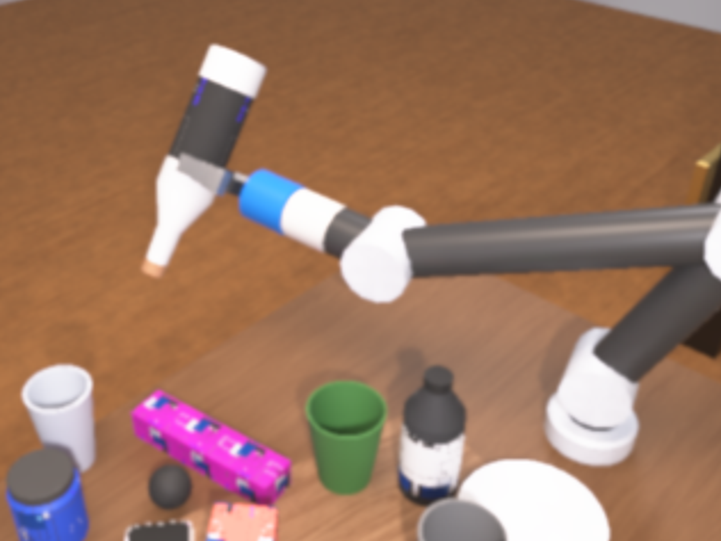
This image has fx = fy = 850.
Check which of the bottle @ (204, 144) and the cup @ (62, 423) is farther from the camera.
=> The bottle
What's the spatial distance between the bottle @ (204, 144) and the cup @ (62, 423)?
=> 0.375 meters
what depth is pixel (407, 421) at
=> 0.893 meters
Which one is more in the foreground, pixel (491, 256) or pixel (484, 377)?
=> Pixel (491, 256)
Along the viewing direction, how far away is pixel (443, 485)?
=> 0.925 meters
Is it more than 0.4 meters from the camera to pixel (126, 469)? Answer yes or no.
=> Yes
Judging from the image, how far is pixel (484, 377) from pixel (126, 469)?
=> 0.464 meters
